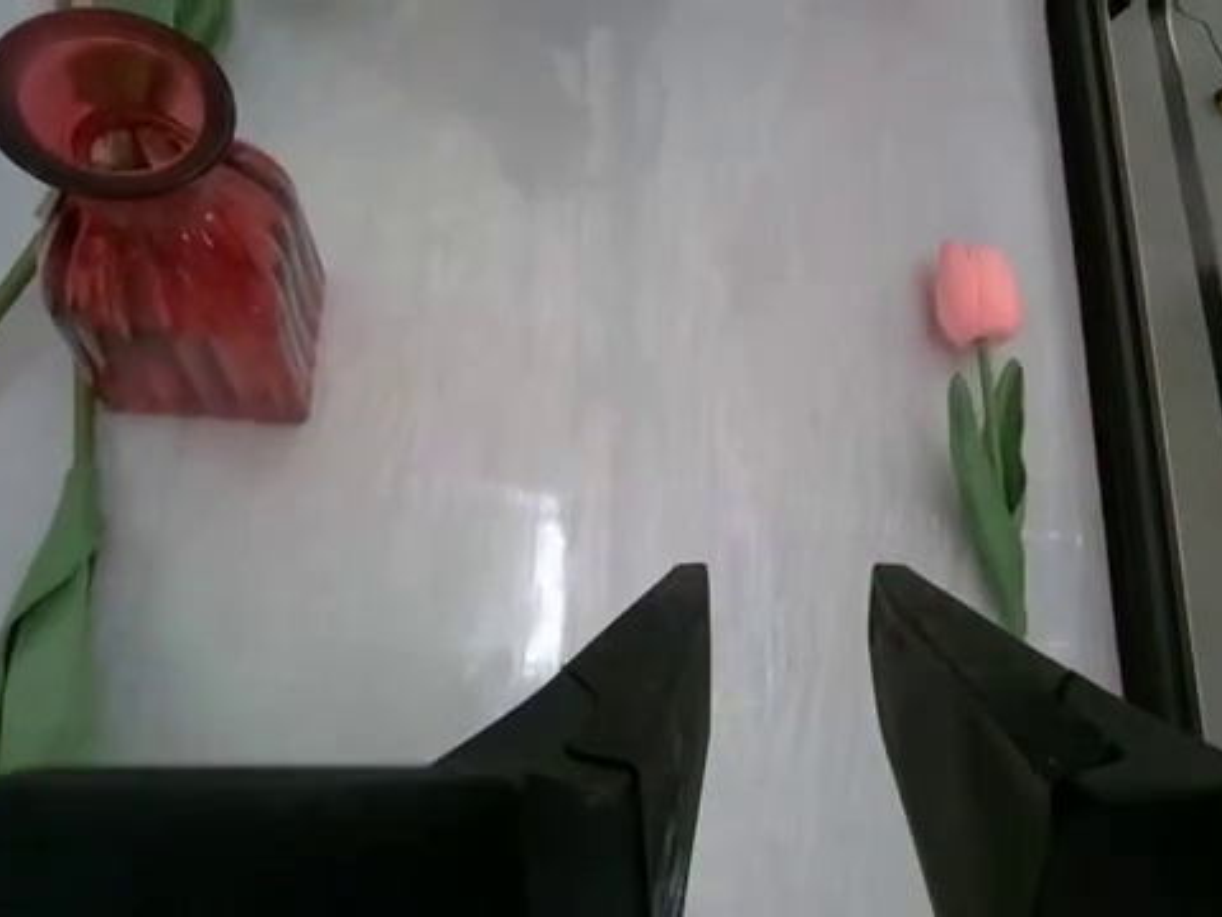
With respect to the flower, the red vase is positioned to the left in the frame.
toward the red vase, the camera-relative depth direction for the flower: closer
